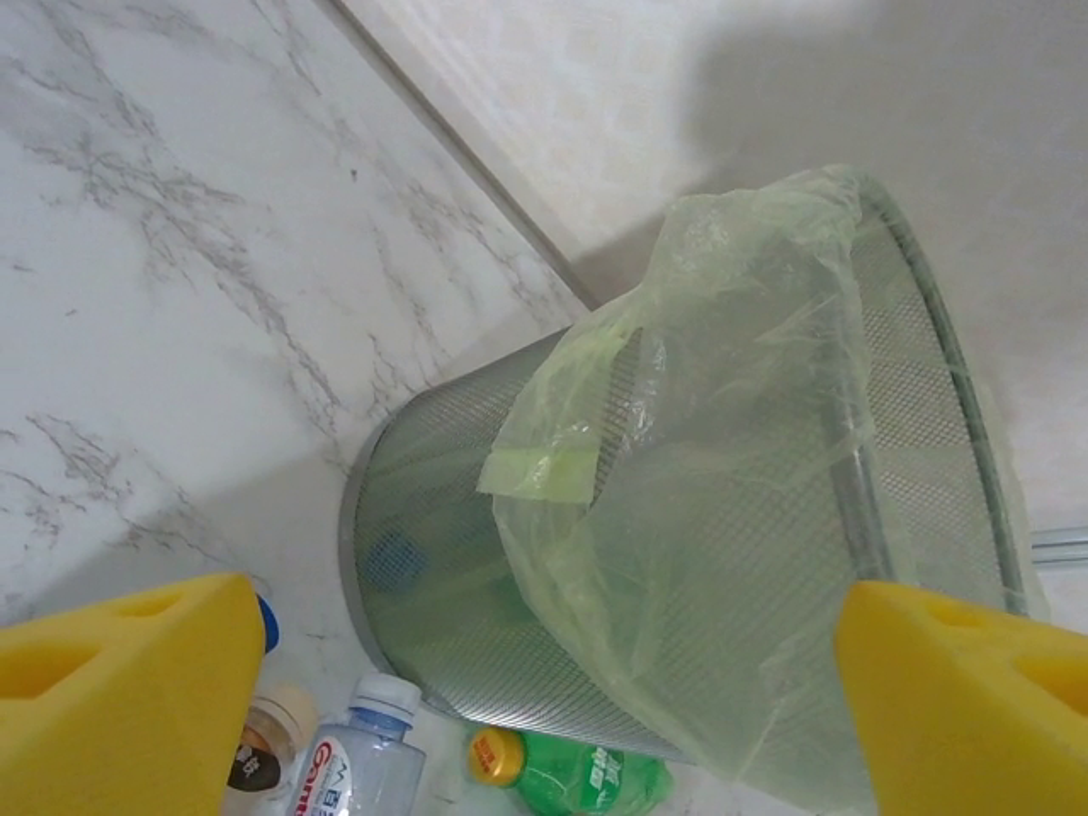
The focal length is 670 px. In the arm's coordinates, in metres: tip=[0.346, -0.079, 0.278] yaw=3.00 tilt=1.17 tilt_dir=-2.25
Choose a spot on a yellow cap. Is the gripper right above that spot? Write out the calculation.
Yellow cap: pixel (495, 757)
Where the gripper would land: (22, 646)
Error right in the picture ≈ 0.224 m
Error up in the picture ≈ -0.048 m
Picture right, in the arm's axes = (cos(yaw), sin(yaw)) = (cos(3.00), sin(3.00)) = (-0.990, 0.141)
Picture up, in the arm's axes = (-sin(yaw), cos(yaw)) = (-0.141, -0.990)
Move = error right × picture right + error up × picture up = 0.224 × (-0.990, 0.141) + (-0.048) × (-0.141, -0.990) = (-0.215, 0.079) m
New position = tip + move = (0.346, -0.079) + (-0.215, 0.079) = (0.131, 0.000) m
Distance to move = √((-0.215)² + 0.079²) = 0.229 m
Lined up (within 0.02 m)? 0.229 ≥ 0.02, so no
